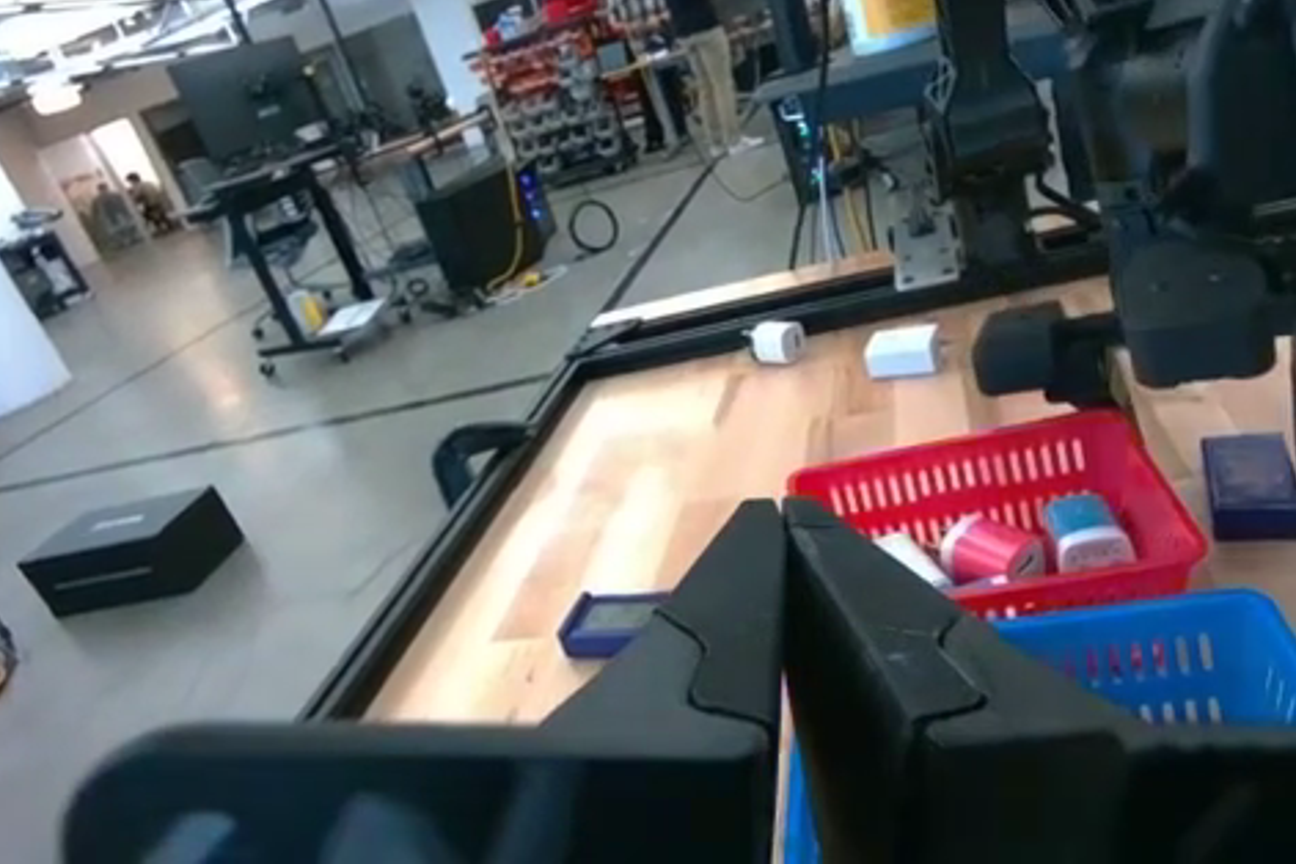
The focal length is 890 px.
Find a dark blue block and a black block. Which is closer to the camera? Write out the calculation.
Dark blue block: pixel (1250, 474), depth ~ 39.6 cm
Black block: pixel (144, 548), depth ~ 253.9 cm
Comparison: 39.6 < 253.9
Closer to the camera: dark blue block
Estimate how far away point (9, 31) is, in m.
4.762
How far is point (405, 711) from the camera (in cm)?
44.8
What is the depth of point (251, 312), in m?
5.196
